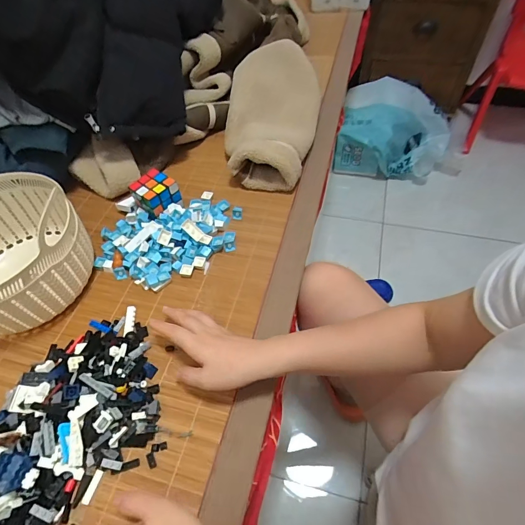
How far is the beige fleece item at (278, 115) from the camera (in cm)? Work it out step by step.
Opposite edges: (285, 39), (263, 191)
Real size: about 31.2 cm
Apparent size = sqrt((285 - 263)^2 + (191 - 39)^2) = 154 px
Focal length: about 350 px
Depth = focal length * real size / apparent size = 350 * 31.2 / 154 = 70.9 cm
